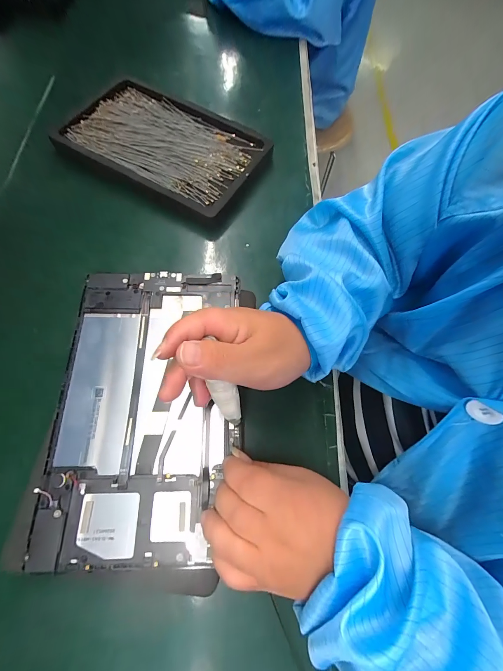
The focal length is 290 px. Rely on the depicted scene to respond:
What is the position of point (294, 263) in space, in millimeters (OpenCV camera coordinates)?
(36, -60, 244)

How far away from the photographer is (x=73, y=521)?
0.212m

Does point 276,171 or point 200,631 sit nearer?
point 200,631

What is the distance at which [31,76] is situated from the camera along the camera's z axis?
0.748 m

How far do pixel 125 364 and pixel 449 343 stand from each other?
265 mm

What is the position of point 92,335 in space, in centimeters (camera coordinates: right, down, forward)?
(-14.4, 0.0, 26.3)

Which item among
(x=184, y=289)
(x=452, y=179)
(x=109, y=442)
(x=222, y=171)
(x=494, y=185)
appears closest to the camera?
(x=494, y=185)

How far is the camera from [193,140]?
1.203 feet

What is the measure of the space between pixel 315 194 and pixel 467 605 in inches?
15.58

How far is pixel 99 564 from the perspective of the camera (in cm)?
20.4

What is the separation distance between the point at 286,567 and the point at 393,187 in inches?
11.05

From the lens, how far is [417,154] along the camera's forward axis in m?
0.239

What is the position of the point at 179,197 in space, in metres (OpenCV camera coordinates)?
(-0.082, -0.157, 0.331)

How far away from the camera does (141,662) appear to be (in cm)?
20.4

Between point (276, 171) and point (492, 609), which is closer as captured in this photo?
point (492, 609)

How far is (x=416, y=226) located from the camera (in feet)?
0.724

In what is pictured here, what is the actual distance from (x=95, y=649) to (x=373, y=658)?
19.8 cm

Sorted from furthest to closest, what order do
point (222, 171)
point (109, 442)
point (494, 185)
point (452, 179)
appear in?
point (222, 171), point (109, 442), point (452, 179), point (494, 185)

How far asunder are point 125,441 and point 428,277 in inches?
11.33

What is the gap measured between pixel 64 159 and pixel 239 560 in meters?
0.454

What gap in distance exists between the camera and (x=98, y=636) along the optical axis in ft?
0.688

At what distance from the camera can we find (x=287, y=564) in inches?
6.81
